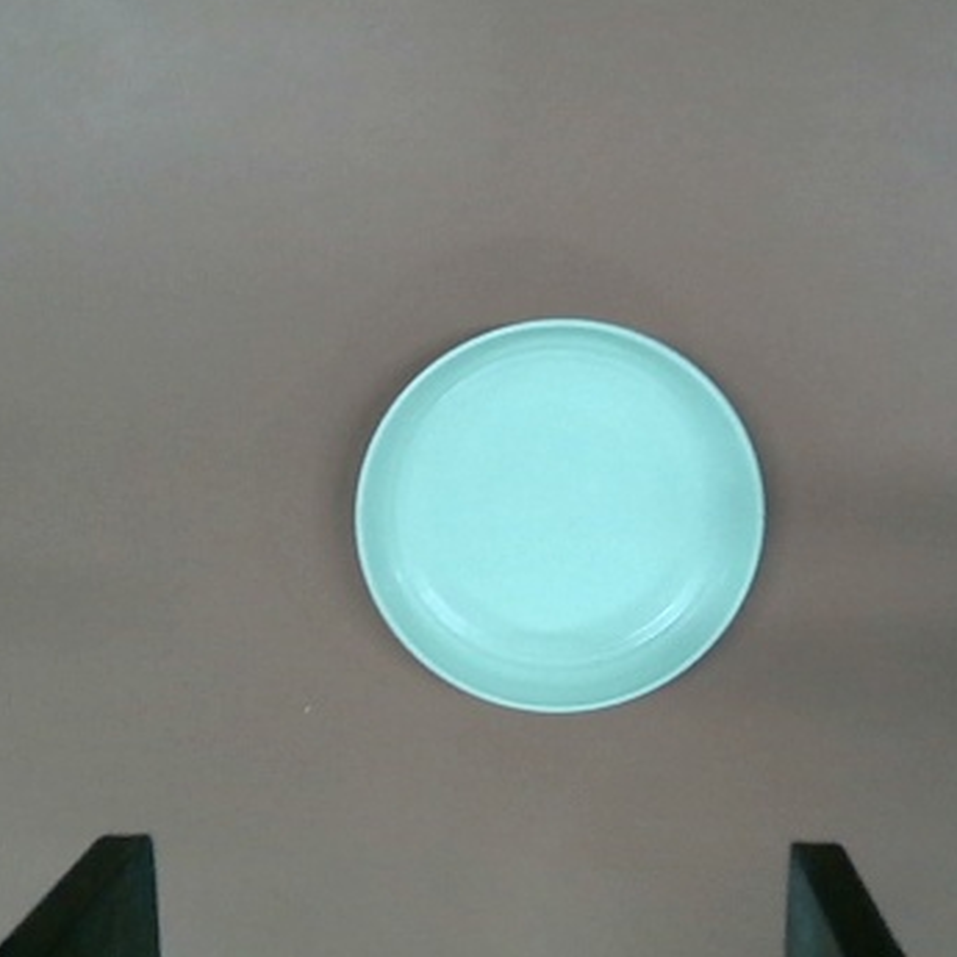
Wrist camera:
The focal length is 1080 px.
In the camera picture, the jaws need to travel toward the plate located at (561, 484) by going up.
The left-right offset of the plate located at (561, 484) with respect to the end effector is 2 cm to the right.
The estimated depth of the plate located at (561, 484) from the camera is 54 cm.
